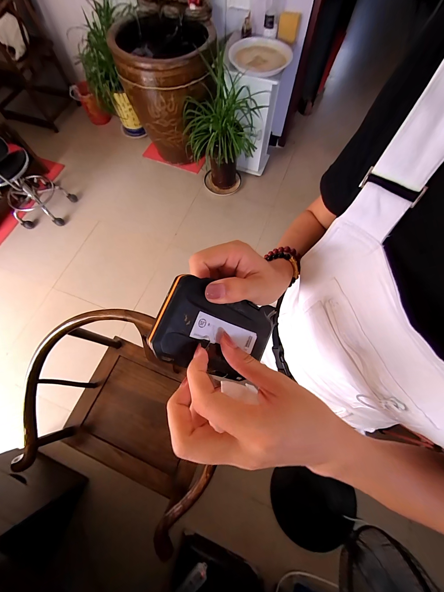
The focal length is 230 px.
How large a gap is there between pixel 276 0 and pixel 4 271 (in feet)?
8.04

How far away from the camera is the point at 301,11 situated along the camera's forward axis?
1190mm

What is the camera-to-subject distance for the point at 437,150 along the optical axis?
16.6cm

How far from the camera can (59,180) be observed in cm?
184.6

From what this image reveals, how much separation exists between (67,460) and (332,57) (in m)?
3.35

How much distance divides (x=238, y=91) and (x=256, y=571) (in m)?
2.40

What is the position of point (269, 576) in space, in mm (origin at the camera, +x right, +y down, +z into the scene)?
(212, 1245, 1013)

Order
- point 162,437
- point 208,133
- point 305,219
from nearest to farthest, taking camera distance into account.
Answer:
point 305,219 < point 162,437 < point 208,133

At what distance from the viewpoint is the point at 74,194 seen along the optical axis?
1.91 meters

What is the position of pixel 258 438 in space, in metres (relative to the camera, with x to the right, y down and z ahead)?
(0.024, 0.092, 0.147)

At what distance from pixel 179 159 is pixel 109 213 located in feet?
2.36

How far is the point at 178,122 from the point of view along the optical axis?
1.49 metres

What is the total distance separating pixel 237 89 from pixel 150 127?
67.9cm

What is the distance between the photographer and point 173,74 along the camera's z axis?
1268 mm

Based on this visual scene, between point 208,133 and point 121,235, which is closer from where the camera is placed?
point 208,133

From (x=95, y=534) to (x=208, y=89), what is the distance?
2325 millimetres

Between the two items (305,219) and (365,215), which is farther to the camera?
(305,219)

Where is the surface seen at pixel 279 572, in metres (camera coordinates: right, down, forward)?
(0.259, 1.246, 1.027)

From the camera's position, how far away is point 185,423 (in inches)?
6.24

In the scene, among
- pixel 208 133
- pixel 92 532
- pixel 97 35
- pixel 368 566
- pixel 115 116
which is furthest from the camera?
pixel 115 116

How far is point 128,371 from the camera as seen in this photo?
0.97 metres

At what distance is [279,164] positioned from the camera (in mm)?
1887

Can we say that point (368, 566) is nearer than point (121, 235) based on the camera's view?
Yes
